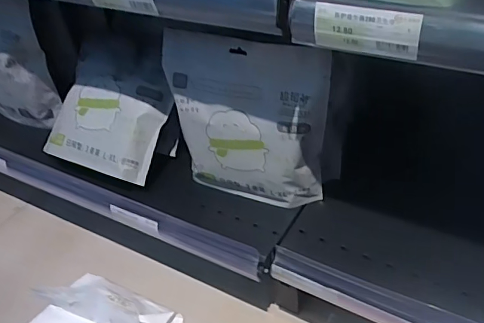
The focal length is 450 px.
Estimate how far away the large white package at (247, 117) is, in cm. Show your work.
Opposite edges: (248, 40), (248, 198)
True size ≈ 20.7 cm
Apparent size = 198 - 40 = 158 px
Depth = focal length · true size / apparent size = 450 · 20.7 / 158 = 59.0 cm
